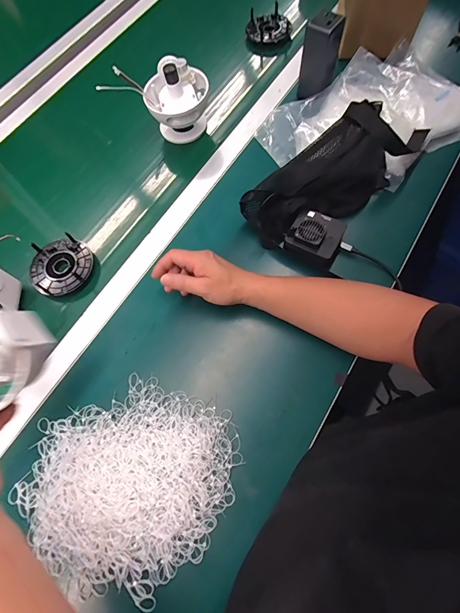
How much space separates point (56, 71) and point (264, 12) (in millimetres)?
470

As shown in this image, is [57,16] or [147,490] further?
[57,16]

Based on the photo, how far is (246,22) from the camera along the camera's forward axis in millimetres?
694

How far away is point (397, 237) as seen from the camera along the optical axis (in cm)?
64.3

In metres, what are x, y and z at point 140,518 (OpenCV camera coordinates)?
(-0.105, 0.249, 0.380)

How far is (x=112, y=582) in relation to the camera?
38.0 centimetres

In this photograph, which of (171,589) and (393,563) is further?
(171,589)

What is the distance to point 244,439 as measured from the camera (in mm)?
428

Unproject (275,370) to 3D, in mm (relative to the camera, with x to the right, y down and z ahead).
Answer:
(66, 93, 467)

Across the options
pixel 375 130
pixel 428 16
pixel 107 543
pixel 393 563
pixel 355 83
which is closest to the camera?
pixel 393 563

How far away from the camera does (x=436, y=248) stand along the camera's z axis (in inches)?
35.85

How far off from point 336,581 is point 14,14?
1836 millimetres

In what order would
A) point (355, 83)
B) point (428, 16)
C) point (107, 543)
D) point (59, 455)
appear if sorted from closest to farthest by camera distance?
point (107, 543) → point (59, 455) → point (355, 83) → point (428, 16)

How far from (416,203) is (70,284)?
2.047 feet

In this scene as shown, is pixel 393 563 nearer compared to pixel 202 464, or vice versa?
pixel 393 563

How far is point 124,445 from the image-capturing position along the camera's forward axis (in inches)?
16.26

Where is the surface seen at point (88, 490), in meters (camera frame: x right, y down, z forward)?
(-0.170, 0.220, 0.387)

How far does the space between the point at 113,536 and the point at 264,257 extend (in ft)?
1.41

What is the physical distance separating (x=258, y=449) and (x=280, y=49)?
76.2 centimetres

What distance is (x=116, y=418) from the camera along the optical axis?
43.9 centimetres

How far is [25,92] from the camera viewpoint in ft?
2.32

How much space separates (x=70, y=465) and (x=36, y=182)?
0.75 m

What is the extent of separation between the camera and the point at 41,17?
123.4 cm
